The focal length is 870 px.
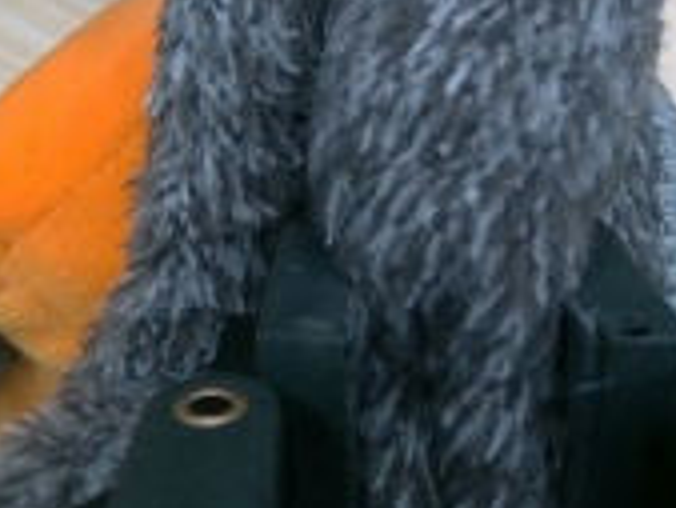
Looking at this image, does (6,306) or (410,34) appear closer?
(410,34)

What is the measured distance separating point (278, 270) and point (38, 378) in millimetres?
49

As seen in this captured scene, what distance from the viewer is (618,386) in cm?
7.0

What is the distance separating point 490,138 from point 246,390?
2.9 cm

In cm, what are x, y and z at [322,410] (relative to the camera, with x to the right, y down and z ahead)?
(-0.1, 1.3, 7.2)

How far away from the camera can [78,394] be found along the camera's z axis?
0.086 meters

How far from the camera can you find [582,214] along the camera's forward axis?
77 mm

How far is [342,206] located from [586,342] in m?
0.024

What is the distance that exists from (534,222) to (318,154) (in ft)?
0.067

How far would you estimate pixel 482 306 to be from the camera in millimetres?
74

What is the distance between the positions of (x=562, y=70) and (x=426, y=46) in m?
0.012

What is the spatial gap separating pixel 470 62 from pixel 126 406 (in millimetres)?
46

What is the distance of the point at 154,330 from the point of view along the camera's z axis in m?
0.085

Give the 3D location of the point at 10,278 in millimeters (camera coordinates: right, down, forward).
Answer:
(-38, 3, 101)

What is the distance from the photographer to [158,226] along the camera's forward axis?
8.4 centimetres

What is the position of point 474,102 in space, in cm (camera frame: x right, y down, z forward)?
(1.2, -1.3, 7.4)

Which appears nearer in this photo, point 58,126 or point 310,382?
point 310,382

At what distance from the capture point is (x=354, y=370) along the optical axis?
2.91 inches

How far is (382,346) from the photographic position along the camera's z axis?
0.078 meters

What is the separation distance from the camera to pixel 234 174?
83 mm

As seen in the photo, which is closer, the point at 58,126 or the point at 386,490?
the point at 386,490
